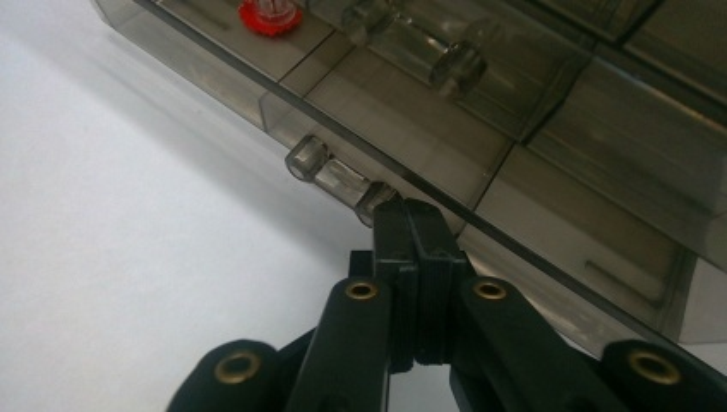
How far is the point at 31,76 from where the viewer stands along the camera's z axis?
129 millimetres

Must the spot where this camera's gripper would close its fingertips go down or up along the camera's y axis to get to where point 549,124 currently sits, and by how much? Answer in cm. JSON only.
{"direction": "up", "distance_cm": 2.6}

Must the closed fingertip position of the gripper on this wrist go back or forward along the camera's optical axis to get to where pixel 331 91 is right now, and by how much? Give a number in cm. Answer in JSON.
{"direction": "forward", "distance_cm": 2.8}

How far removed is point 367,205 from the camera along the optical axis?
0.102 m

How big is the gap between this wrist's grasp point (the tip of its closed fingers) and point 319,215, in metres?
0.025

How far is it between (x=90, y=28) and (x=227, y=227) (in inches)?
3.86

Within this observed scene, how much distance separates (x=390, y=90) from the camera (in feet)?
0.471

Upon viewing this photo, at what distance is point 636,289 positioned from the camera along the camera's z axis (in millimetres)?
121

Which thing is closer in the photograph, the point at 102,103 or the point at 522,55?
the point at 522,55

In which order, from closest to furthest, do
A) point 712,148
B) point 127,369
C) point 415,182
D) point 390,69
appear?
point 712,148 < point 127,369 < point 415,182 < point 390,69

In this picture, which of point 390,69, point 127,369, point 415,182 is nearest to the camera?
point 127,369

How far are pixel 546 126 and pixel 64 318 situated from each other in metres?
0.136

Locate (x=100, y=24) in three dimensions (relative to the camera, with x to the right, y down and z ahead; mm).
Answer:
(-100, -69, 141)

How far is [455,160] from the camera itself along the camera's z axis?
135 mm

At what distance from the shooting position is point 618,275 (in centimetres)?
12.5

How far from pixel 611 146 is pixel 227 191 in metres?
0.108

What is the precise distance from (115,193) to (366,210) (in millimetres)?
80

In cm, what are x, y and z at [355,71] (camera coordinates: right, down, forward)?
(-0.3, -5.2, 14.5)

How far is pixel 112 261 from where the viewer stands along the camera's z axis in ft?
0.356

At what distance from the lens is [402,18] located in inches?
3.39

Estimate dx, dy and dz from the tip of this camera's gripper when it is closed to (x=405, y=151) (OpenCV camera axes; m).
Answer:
(0.006, -0.026, 0.022)

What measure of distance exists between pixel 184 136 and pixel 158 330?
63 mm

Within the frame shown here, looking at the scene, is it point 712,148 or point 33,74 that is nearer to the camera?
point 712,148

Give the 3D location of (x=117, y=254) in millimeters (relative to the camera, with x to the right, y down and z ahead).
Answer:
(-73, 15, 109)

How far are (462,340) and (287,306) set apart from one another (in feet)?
0.198

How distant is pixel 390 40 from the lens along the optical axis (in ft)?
0.286

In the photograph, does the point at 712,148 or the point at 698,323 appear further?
the point at 698,323
